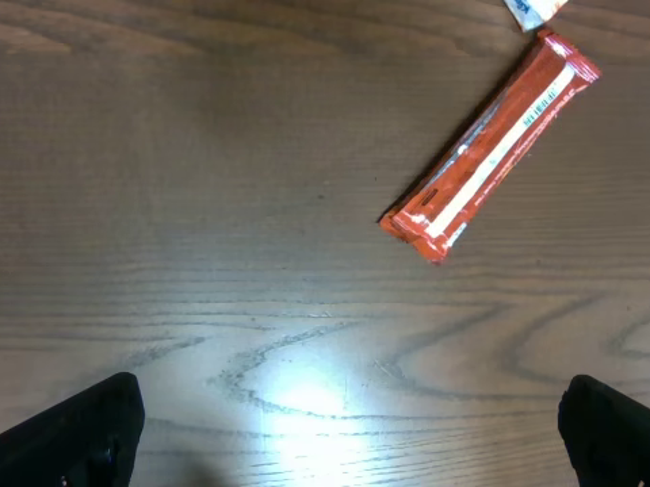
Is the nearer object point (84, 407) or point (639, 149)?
point (84, 407)

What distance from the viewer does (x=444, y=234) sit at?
0.295 metres

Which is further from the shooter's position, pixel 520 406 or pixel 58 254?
pixel 520 406

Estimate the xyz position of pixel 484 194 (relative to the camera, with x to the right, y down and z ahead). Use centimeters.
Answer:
(10.9, -3.4, 29.6)

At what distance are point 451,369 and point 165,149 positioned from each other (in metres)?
0.252

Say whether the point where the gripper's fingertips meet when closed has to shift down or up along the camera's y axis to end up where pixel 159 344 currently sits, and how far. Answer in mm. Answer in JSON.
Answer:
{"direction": "down", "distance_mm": 31}

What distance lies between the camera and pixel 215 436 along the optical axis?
30.3cm

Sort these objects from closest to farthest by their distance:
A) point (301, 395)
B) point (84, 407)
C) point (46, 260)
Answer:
point (84, 407), point (46, 260), point (301, 395)

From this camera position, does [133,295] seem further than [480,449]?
No

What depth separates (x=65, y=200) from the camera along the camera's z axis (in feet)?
0.890

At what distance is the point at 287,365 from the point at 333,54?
0.211m

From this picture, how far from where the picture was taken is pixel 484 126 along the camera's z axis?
0.952 ft

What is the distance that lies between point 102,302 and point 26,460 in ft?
0.767

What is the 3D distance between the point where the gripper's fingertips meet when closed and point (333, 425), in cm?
24.1

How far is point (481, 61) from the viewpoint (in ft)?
0.996

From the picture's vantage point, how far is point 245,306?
0.296 meters

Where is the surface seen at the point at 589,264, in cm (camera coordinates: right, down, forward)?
(21.0, 1.7, 33.6)

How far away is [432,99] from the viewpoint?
30.1 centimetres

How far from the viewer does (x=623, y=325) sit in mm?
347

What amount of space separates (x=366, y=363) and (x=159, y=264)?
15.6 cm

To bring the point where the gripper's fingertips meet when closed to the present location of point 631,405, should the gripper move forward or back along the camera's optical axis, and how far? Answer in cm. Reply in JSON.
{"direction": "back", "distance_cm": 2.2}

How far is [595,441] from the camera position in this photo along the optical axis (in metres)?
0.080

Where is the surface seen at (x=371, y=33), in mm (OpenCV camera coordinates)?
(31, -139, 289)

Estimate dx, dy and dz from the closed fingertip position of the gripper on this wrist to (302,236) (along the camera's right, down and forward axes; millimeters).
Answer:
(-19, -39, 202)

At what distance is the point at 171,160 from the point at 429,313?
0.671 feet

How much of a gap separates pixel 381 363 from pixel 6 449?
0.890 ft

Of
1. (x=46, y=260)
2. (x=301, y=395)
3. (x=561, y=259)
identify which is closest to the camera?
(x=46, y=260)
